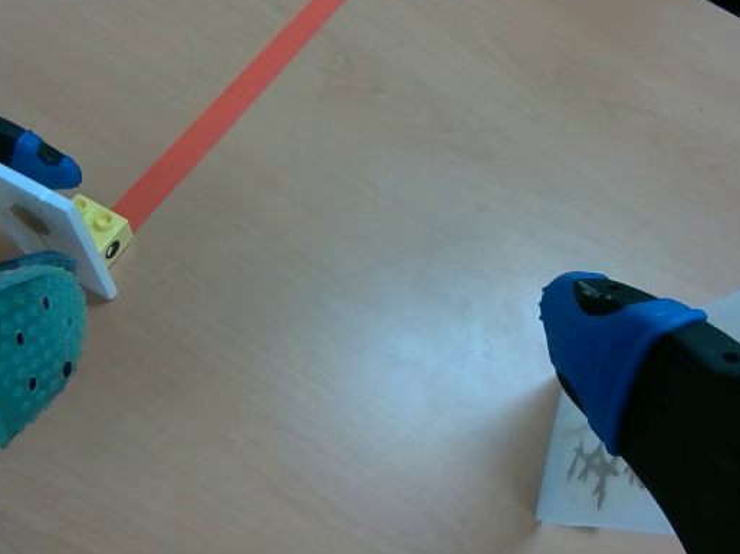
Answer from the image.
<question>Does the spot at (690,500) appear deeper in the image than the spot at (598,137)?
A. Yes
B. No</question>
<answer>B. No</answer>
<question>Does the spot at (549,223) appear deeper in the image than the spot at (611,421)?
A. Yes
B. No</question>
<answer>A. Yes</answer>
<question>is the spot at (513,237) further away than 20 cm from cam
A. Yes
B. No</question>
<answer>A. Yes</answer>
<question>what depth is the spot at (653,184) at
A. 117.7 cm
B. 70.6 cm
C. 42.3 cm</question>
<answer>C. 42.3 cm</answer>
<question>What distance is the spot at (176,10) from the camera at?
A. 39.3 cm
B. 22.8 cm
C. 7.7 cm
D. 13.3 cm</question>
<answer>A. 39.3 cm</answer>
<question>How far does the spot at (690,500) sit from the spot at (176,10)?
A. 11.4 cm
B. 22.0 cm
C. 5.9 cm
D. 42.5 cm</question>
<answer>D. 42.5 cm</answer>
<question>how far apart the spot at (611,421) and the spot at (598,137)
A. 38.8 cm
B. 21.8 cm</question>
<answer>A. 38.8 cm</answer>
